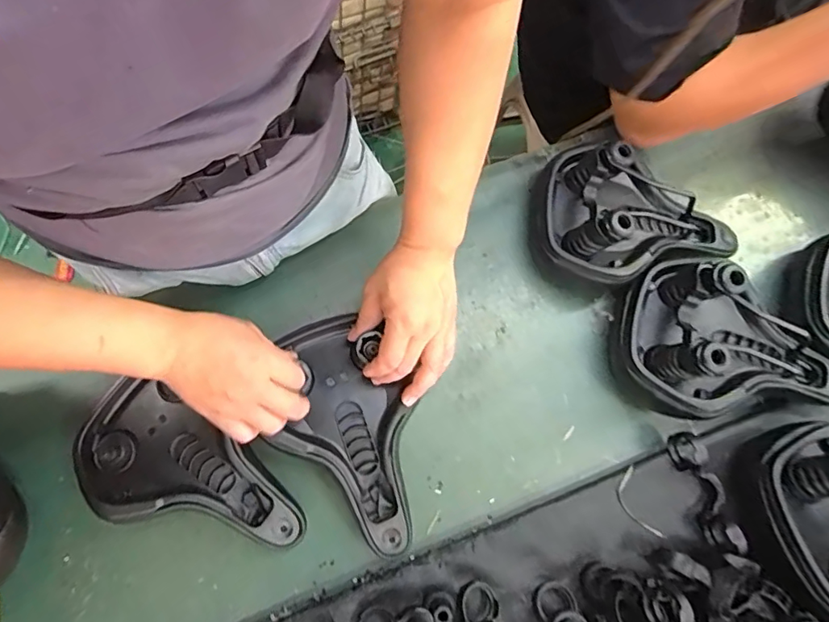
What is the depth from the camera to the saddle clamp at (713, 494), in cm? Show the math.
Opposite edges: (679, 433), (732, 554)
True size across the line of sight ~ 14.4 cm
Size in pixels = sqrt((732 - 679)**2 + (554 - 433)**2) = 132 px
Focal length ~ 500 px
Distance = focal length * true size / size in pixels = 500 * 14.4 / 132 = 54.5 cm
